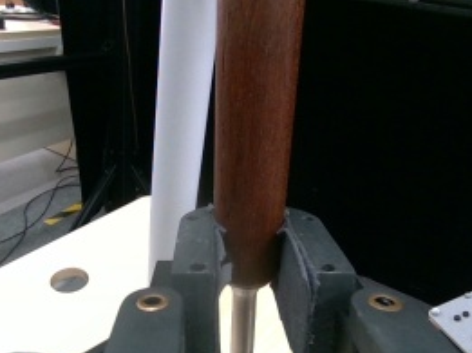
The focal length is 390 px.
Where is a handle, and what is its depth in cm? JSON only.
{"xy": [257, 134], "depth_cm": 8.5}
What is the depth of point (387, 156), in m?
1.17
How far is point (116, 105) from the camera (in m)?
1.44
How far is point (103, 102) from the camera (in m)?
1.42
